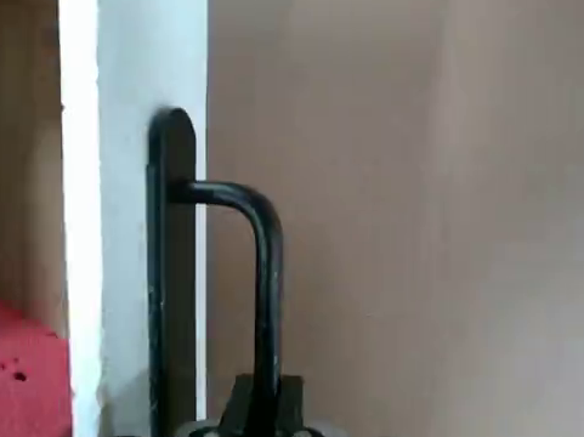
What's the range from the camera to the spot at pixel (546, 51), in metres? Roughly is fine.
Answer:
approx. 0.27 m
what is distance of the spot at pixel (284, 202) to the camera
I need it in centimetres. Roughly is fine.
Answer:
approx. 29 cm
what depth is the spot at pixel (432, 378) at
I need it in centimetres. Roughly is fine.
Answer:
approx. 28 cm
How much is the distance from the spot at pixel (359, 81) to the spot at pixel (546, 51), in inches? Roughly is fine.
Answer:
approx. 4 in
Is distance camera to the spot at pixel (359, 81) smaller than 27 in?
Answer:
yes
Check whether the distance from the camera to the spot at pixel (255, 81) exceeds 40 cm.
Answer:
no
